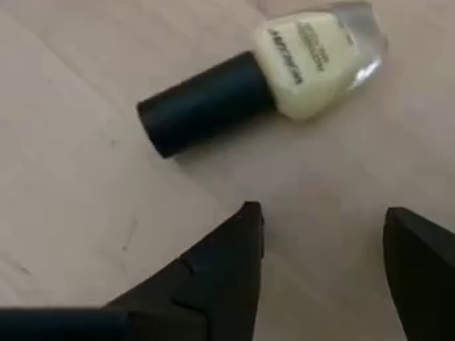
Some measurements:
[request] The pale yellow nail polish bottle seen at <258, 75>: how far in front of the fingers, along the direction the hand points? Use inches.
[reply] 0.4 inches
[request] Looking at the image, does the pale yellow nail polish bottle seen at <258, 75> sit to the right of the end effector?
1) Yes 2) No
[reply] 2)
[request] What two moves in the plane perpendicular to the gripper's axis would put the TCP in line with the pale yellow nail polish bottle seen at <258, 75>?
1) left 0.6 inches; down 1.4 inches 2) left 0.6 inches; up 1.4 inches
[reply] 2)
